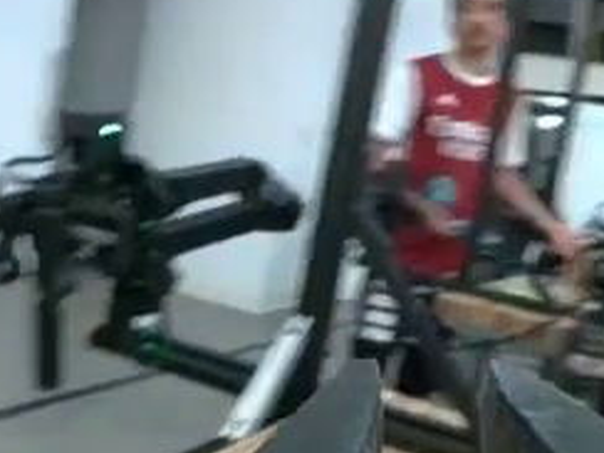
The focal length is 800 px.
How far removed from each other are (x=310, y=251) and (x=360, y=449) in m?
0.807

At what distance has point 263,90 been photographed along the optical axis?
4584 mm

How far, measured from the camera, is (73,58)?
4552 mm

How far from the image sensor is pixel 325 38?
448.9cm

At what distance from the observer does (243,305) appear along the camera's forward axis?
16.972 feet

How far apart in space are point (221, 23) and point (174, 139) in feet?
2.315

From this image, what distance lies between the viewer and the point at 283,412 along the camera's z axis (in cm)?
86.2

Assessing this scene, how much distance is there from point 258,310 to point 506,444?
16.752 feet

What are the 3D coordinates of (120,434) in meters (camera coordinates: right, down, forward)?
(-0.680, 0.789, 3.087)

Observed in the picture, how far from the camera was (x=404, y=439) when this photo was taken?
851mm

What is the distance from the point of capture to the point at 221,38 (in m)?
4.644

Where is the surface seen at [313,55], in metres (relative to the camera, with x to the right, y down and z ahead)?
(0.074, -0.933, 4.508)

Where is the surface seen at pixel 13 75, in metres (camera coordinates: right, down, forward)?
(-1.466, -0.769, 4.329)

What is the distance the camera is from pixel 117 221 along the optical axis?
38.23 inches

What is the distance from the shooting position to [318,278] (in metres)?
0.864
